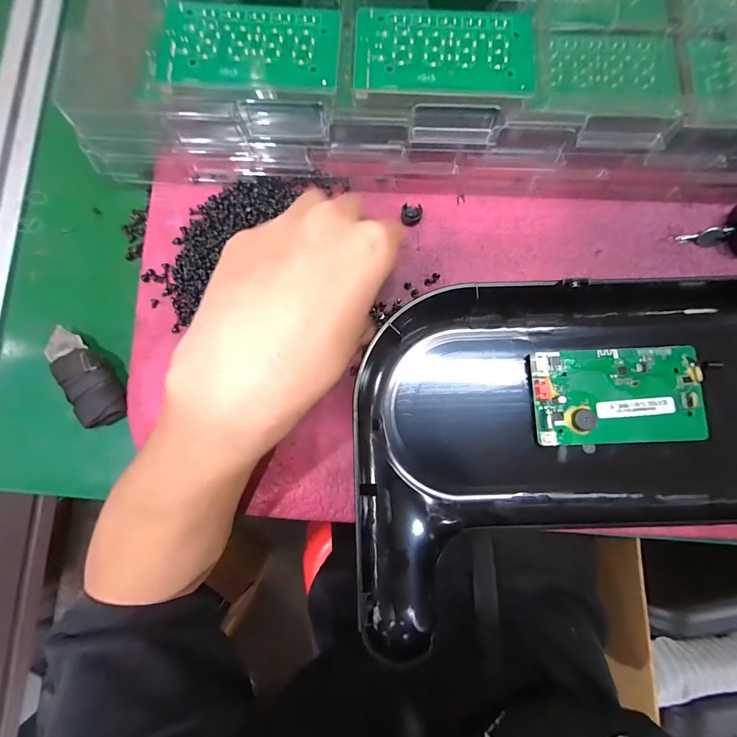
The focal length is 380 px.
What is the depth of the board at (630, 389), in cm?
24.6
